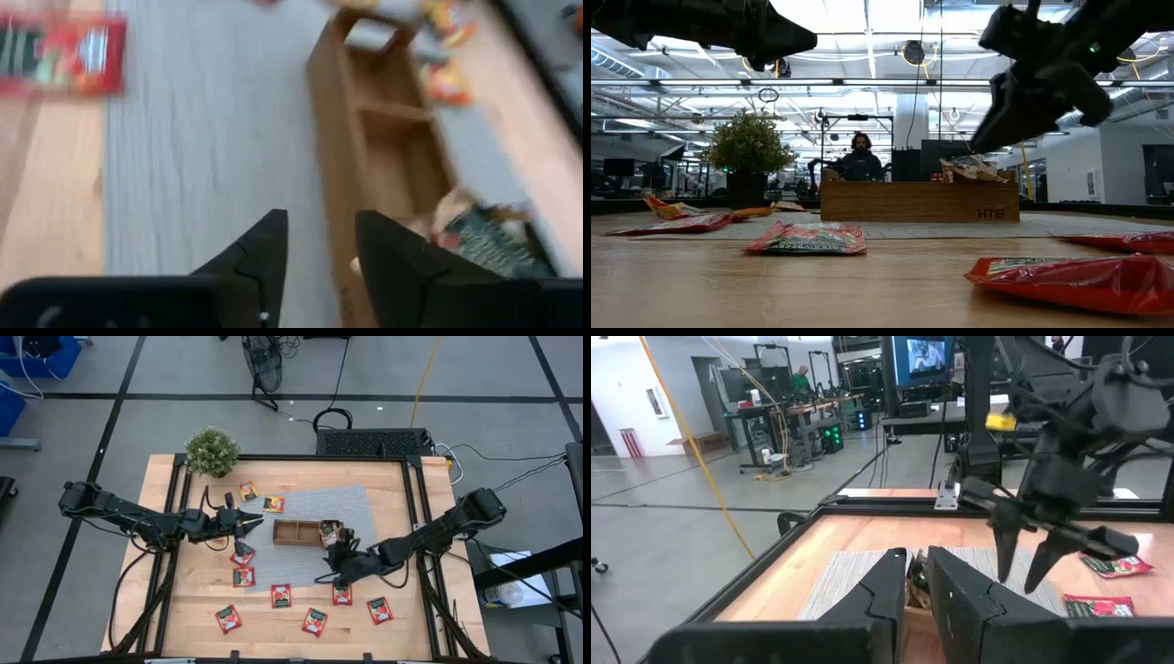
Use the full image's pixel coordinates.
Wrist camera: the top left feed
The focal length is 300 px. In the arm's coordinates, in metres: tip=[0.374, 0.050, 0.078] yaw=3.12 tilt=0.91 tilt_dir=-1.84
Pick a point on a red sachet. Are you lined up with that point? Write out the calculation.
Red sachet: pixel (63, 57)
Going straight down, the gripper lands at: (269, 261)
Offset right in the image ≈ -0.144 m
Offset up in the image ≈ 0.116 m
Image right, in the arm's axes = (cos(yaw), sin(yaw)) = (cos(3.12), sin(3.12)) = (-1.000, 0.022)
Image up, in the arm's axes = (-sin(yaw), cos(yaw)) = (-0.022, -1.000)
Move = offset right × image right + offset up × image up = -0.144 × (-1.000, 0.022) + 0.116 × (-0.022, -1.000) = (0.141, -0.119) m
Goal = tip + move = (0.374, 0.050) + (0.141, -0.119) = (0.515, -0.069) m
Distance to move = √(0.141² + (-0.119)²) = 0.185 m
Lined up (within 0.02 m)? 0.185 ≥ 0.02, so no
